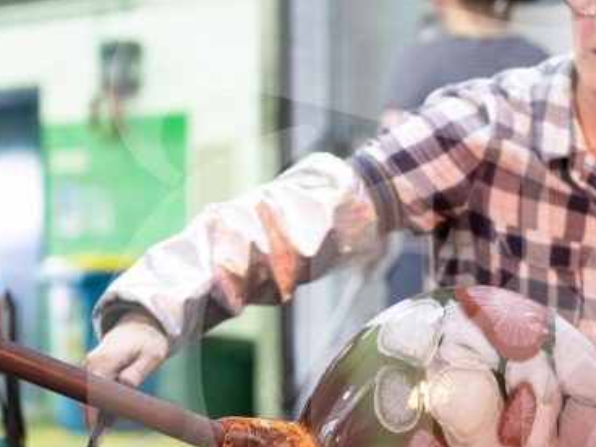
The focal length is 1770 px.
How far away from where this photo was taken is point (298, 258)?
2.15m

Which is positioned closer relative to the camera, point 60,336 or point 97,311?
point 97,311

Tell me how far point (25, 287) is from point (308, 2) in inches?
196

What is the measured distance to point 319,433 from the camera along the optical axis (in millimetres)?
1710

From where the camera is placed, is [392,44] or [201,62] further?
[201,62]

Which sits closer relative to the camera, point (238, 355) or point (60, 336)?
point (238, 355)

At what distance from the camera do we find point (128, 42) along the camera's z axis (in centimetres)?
1153

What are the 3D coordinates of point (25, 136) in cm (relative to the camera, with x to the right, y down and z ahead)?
(-206, -65, 1351)

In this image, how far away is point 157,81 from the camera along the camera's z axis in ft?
38.3

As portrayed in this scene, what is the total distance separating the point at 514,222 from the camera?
7.96ft

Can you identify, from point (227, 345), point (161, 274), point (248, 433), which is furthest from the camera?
point (227, 345)

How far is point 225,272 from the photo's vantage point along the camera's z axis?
6.64 feet

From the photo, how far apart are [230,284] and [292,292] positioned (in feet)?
0.59

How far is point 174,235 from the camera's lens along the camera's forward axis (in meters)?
2.04

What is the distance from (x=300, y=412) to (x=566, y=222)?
0.74 m

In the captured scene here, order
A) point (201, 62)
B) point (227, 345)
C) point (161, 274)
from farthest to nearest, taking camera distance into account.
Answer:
point (201, 62) → point (227, 345) → point (161, 274)

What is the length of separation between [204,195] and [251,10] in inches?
308

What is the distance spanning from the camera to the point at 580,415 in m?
1.74

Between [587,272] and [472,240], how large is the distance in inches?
6.6

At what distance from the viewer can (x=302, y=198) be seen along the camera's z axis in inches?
85.6

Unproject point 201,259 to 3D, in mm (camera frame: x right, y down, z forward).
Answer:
(-109, 41, 2010)

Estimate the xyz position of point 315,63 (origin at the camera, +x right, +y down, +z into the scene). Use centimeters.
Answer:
(9, -81, 907)

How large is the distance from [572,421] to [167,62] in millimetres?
9850
